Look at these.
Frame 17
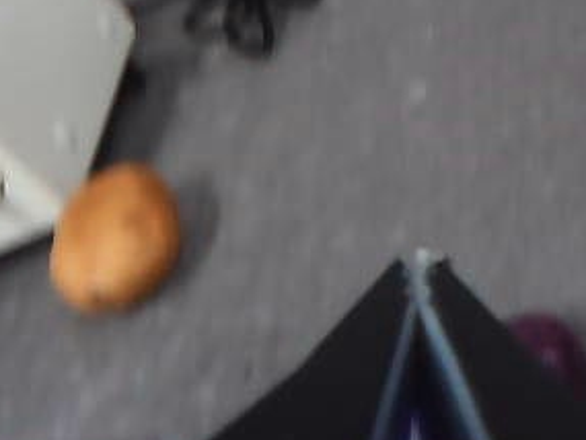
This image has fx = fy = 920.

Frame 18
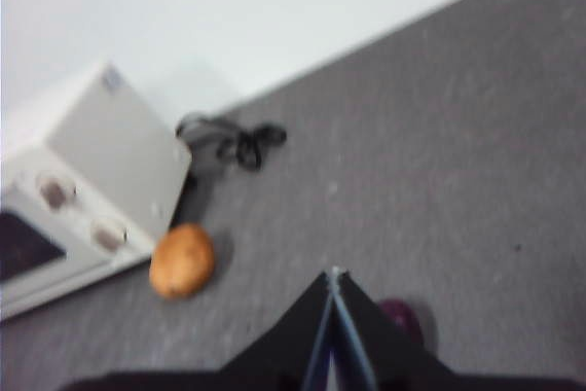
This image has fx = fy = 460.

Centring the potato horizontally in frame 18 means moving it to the right.
